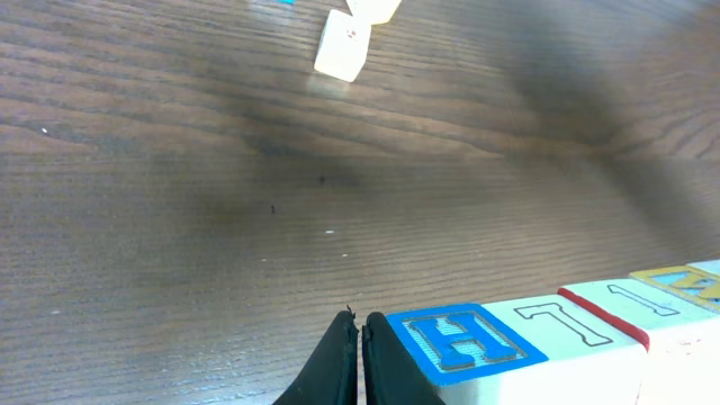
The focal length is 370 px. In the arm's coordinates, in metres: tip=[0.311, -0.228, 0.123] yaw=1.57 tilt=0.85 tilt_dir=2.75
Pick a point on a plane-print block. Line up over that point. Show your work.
Plane-print block: at (668, 335)
Spot straight below the gripper: (269, 324)
Error right in the picture ≈ 0.079 m
Error up in the picture ≈ 0.000 m
Picture right, in the arm's axes = (cos(yaw), sin(yaw)) = (cos(1.57), sin(1.57)) = (0.001, 1.000)
Picture up, in the arm's axes = (-sin(yaw), cos(yaw)) = (-1.000, 0.001)
Move = error right × picture right + error up × picture up = 0.079 × (0.001, 1.000) + 0.000 × (-1.000, 0.001) = (0.000, 0.079) m
Target = tip + move = (0.311, -0.228) + (0.000, 0.079) = (0.311, -0.149) m
Distance to move = √(0.000² + 0.079²) = 0.079 m
Lined up to begin with (within 0.02 m)? 0.079 ≥ 0.02, so no
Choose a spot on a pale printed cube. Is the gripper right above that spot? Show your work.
Pale printed cube: at (341, 57)
Spot straight below the gripper: (269, 324)
Error right in the picture ≈ 0.028 m
Error up in the picture ≈ 0.170 m
Picture right, in the arm's axes = (cos(yaw), sin(yaw)) = (cos(1.57), sin(1.57)) = (0.001, 1.000)
Picture up, in the arm's axes = (-sin(yaw), cos(yaw)) = (-1.000, 0.001)
Move = error right × picture right + error up × picture up = 0.028 × (0.001, 1.000) + 0.170 × (-1.000, 0.001) = (-0.170, 0.028) m
Target = tip + move = (0.311, -0.228) + (-0.170, 0.028) = (0.141, -0.200) m
Distance to move = √((-0.170)² + 0.028²) = 0.172 m
Lined up (within 0.02 m)? 0.172 ≥ 0.02, so no
